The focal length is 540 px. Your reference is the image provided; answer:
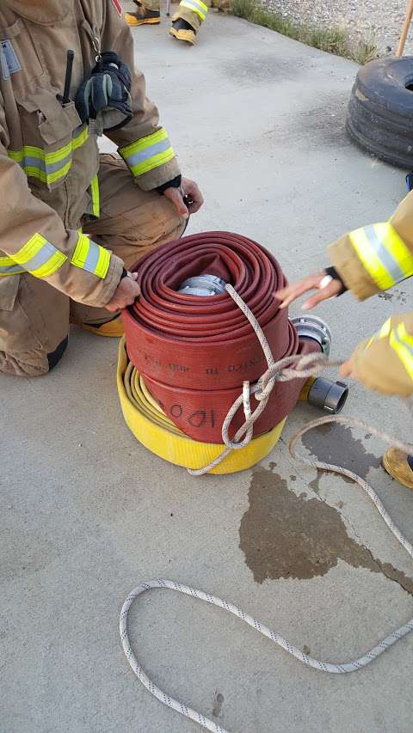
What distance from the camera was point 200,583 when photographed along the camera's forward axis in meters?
1.80

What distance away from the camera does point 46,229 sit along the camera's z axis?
5.85 ft

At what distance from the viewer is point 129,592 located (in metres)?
1.78

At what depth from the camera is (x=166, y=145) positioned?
250 centimetres

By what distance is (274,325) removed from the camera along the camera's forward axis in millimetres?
1750

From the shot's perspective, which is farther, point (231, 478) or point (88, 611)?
point (231, 478)

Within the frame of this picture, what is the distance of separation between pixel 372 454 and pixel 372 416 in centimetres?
20

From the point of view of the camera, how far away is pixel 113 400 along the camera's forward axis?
240cm

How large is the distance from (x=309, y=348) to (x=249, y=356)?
587 millimetres

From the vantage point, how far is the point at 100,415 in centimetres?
234

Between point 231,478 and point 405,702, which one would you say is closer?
point 405,702

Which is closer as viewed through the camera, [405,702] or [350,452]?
[405,702]

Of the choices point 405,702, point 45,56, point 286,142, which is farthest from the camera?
point 286,142

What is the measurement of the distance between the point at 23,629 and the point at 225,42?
605 centimetres

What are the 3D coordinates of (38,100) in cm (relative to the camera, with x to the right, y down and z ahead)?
(-58, -92, 188)

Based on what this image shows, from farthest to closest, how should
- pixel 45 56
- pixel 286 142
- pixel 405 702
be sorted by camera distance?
pixel 286 142, pixel 45 56, pixel 405 702

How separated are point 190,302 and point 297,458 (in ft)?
2.59

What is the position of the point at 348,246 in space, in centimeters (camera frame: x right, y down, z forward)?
(40, -34, 153)

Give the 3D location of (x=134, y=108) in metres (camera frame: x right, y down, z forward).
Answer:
(-0.32, -1.14, 2.39)

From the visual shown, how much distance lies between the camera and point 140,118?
2426mm

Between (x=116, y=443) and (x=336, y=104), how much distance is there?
3.86m

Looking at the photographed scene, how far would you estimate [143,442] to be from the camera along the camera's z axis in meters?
2.18

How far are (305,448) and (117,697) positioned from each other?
110 centimetres
